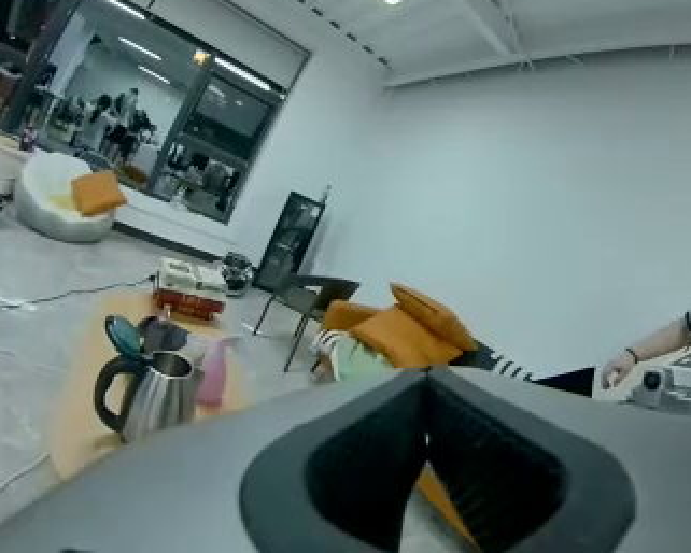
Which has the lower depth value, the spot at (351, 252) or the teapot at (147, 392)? the teapot at (147, 392)
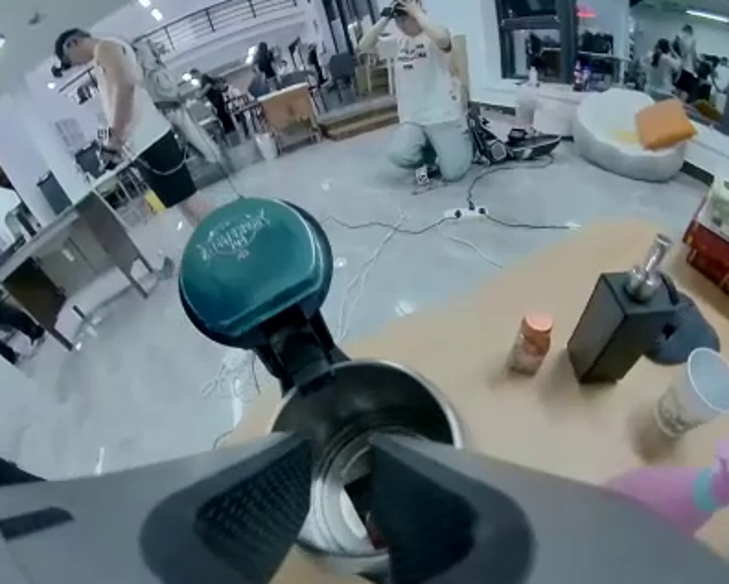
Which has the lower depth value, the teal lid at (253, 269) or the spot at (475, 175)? the teal lid at (253, 269)
